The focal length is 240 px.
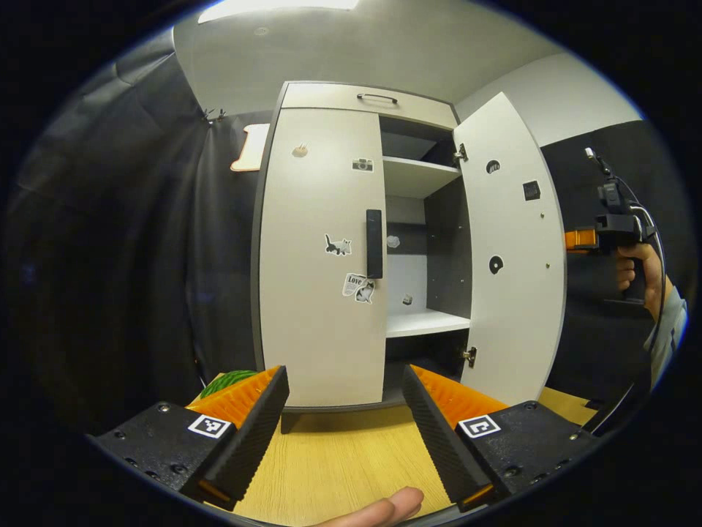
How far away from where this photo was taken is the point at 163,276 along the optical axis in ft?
2.127

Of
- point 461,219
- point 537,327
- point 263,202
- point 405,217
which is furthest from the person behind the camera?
point 405,217

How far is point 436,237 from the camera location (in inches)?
28.16

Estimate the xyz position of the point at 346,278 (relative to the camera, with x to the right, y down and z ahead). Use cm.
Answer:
(-0.9, 3.3, 44.6)

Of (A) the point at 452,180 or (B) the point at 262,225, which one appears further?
(A) the point at 452,180

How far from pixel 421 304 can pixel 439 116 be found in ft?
2.295

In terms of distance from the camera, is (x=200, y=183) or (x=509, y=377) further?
(x=200, y=183)

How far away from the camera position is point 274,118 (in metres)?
0.440

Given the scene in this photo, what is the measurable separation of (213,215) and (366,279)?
29.26 inches

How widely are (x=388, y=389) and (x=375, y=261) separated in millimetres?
396

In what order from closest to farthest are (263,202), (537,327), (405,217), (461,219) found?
(537,327)
(263,202)
(461,219)
(405,217)

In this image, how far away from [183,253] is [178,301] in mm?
222

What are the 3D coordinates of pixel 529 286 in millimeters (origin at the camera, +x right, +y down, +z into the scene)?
(330, 46, 337)

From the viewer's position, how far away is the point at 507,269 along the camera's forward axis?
0.402 m

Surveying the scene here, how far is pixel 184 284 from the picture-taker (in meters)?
0.778

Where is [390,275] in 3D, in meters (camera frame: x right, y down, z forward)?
(0.130, 0.045, 0.768)

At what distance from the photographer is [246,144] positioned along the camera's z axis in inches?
32.88

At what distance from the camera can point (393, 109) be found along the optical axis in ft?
1.615

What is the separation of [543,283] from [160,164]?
112.6cm

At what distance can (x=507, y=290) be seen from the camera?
0.397m

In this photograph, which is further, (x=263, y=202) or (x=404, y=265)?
(x=404, y=265)

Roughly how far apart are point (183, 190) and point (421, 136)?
2.989 feet

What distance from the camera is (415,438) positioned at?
0.411m
